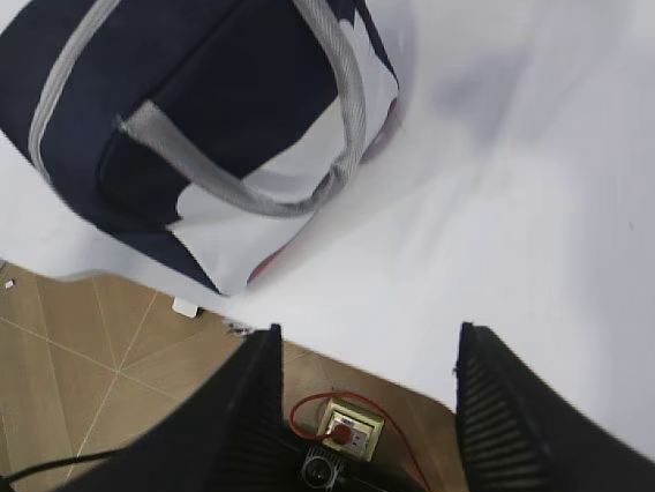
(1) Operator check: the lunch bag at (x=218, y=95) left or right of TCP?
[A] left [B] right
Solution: [A]
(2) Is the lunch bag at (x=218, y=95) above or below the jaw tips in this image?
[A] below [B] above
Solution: [B]
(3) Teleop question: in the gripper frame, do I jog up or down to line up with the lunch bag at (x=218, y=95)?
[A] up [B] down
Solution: [A]
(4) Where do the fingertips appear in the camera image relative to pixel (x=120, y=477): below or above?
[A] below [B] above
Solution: [B]
